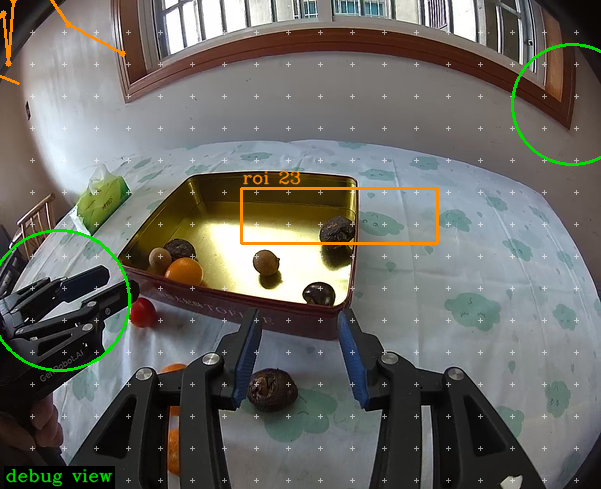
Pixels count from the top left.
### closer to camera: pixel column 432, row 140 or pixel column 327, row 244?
Pixel column 327, row 244

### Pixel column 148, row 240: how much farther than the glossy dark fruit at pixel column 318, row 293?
54 mm

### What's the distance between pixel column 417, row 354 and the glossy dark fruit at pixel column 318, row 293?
99 mm

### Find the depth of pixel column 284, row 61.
437 mm

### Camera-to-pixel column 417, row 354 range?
161 mm

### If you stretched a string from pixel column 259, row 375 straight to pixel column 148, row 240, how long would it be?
210 mm

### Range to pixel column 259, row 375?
146 mm

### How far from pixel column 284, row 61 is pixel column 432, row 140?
437 mm

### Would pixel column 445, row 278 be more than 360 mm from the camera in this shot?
No

